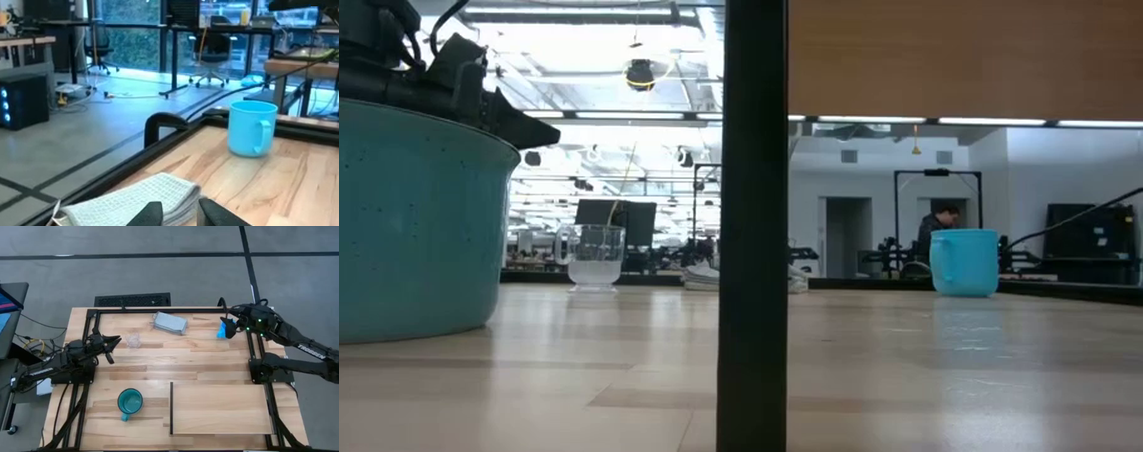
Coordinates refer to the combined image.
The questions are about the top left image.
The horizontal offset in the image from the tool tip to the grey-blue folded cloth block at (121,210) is 42 mm to the left.
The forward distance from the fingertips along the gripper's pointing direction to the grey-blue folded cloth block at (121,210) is 279 mm.
